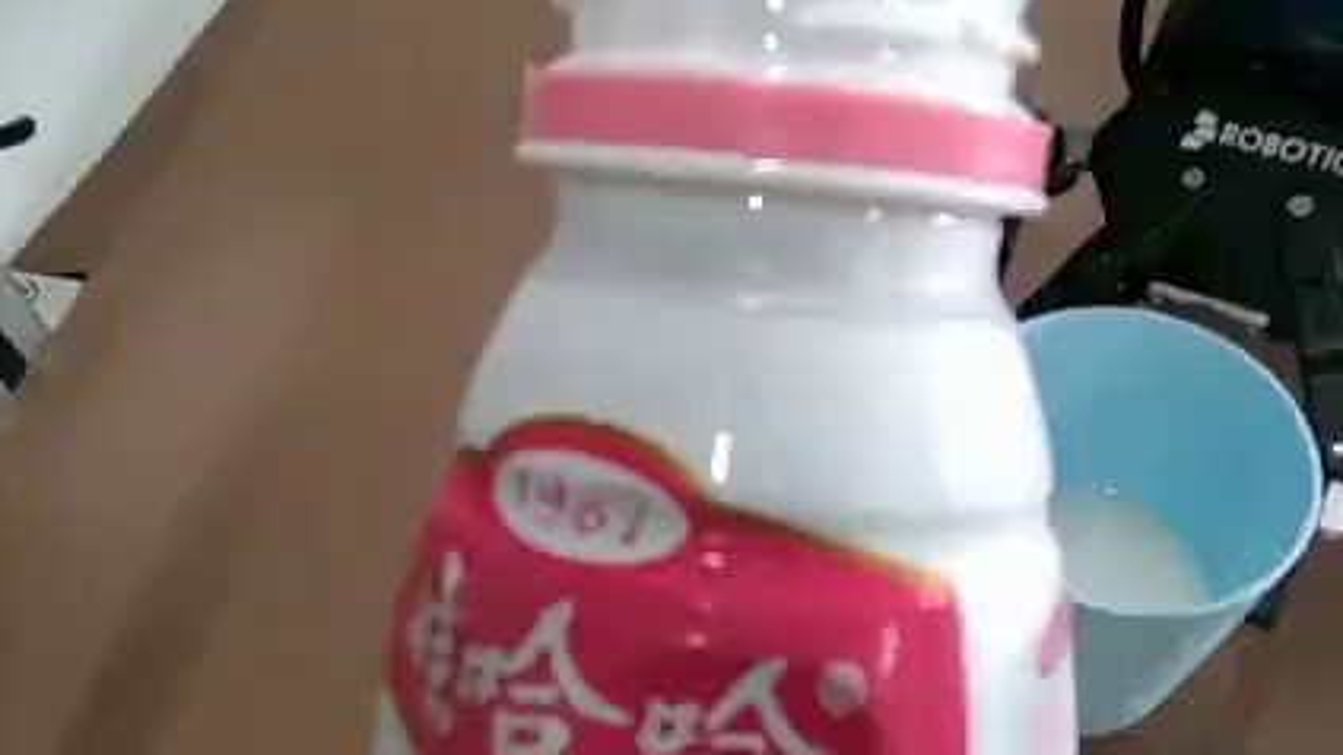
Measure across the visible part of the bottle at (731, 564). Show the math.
Actual size ≈ 4.6 cm
Endpoints: (417, 544), (1063, 587)
Size in pixels = √((1063 − 417)² + (587 − 544)²) = 647 px
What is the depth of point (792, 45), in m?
0.081
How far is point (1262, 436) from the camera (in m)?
0.259
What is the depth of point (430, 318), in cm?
38.1
